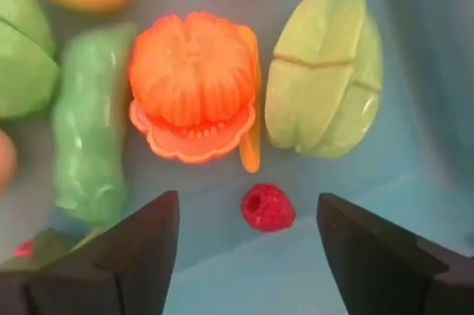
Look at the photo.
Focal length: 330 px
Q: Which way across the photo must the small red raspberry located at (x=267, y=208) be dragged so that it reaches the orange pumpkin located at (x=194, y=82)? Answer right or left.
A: left
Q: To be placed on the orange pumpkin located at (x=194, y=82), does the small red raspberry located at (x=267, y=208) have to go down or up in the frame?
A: up
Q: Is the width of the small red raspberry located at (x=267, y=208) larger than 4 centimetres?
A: No.
